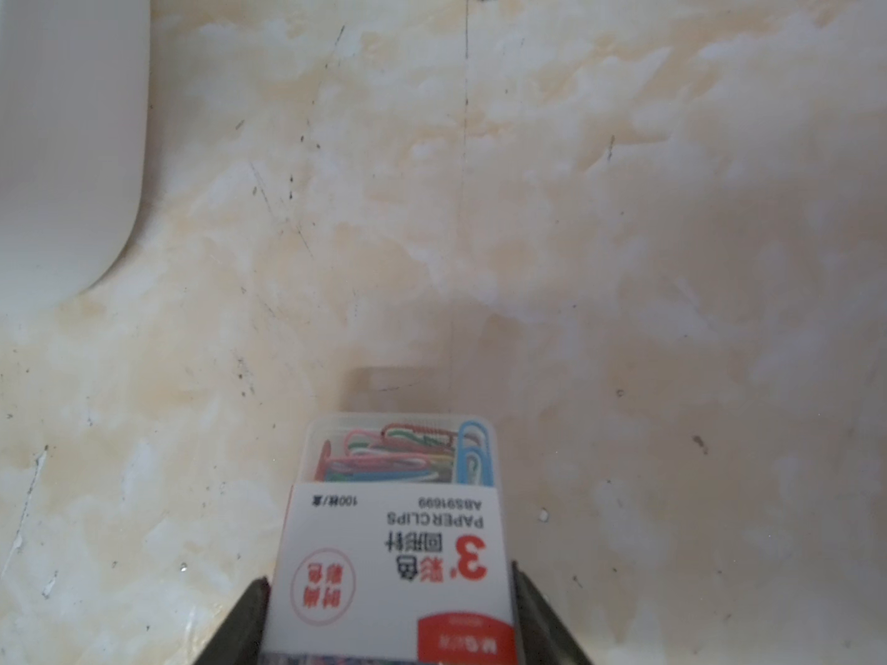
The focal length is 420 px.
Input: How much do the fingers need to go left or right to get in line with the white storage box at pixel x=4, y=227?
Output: For the fingers to line up with the white storage box at pixel x=4, y=227, the hand should shift 8.9 centimetres left.
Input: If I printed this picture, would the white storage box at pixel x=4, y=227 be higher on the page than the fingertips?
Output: Yes.
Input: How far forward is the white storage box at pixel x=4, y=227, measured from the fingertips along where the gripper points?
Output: The remaining forward travel before the fingers are even with the white storage box at pixel x=4, y=227 is 3.7 centimetres.
